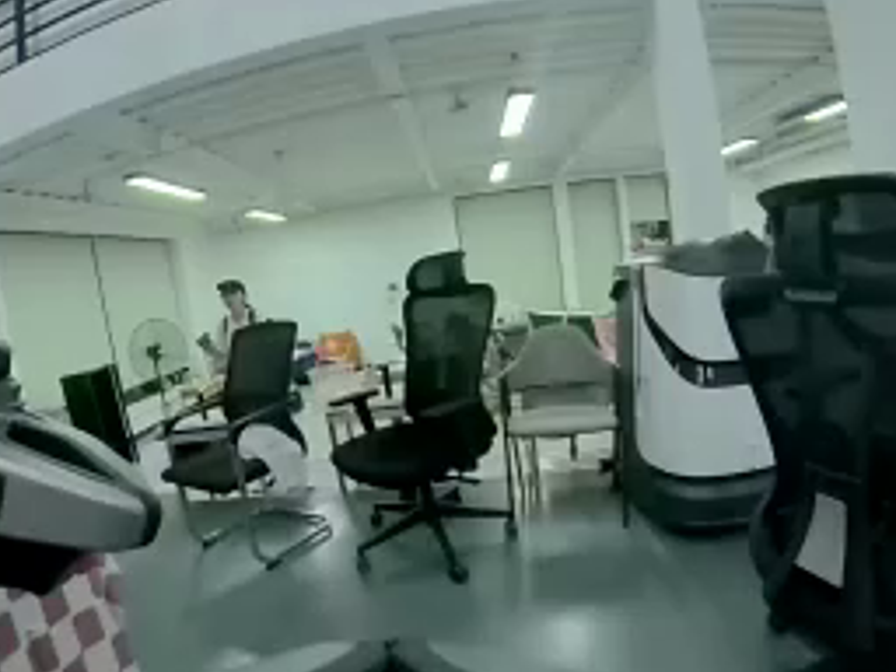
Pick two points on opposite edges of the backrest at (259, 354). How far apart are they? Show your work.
Real span ≈ 39.0 cm
Endpoints: (256, 406), (262, 322)
Span in the image = sqrt((262 - 256)^2 + (406 - 322)^2) = 84 px
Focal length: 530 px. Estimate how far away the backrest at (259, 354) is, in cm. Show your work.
Depth = focal length * real span / span in the image = 530 * 39.0 / 84 = 246.1 cm
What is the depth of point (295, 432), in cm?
228.9
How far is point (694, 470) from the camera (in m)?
1.79
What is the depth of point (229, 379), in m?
2.48
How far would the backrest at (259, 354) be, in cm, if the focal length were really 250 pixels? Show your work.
Depth = focal length * real span / span in the image = 250 * 39.0 / 84 = 116.1 cm
